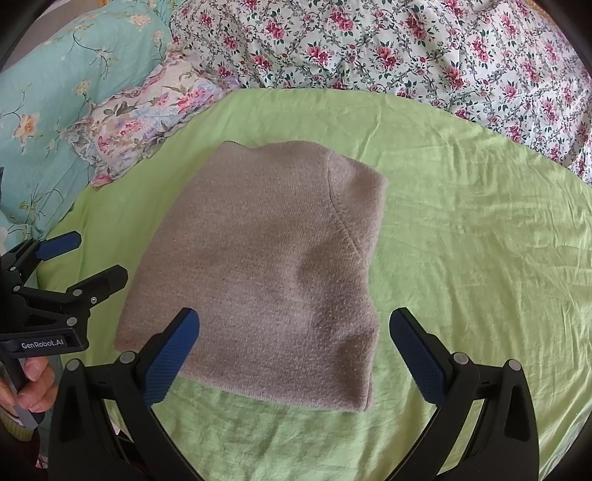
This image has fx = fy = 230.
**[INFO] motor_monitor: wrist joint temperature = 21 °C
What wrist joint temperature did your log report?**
The log reported a wrist joint temperature of 21 °C.

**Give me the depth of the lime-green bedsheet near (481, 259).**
around 7.9 inches

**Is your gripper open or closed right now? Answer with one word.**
Open

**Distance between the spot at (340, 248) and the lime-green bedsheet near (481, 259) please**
around 7.4 inches

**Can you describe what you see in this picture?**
A folded taupe knitted item lies on a green sheet, with floral fabrics and a pillow behind it and black gripper jaws at the edges of the view.

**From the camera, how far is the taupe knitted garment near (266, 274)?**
around 6.7 inches

